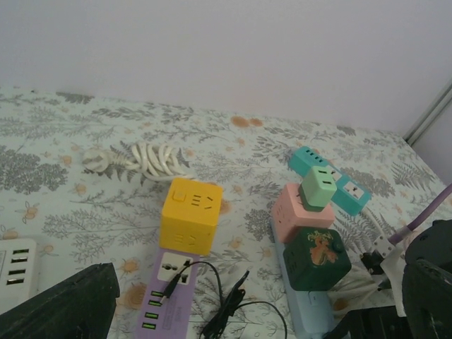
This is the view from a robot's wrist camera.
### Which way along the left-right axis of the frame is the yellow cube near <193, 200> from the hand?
left

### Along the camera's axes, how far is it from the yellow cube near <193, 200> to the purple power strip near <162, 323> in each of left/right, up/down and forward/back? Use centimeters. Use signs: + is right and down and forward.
(-2.3, +11.3, -4.3)

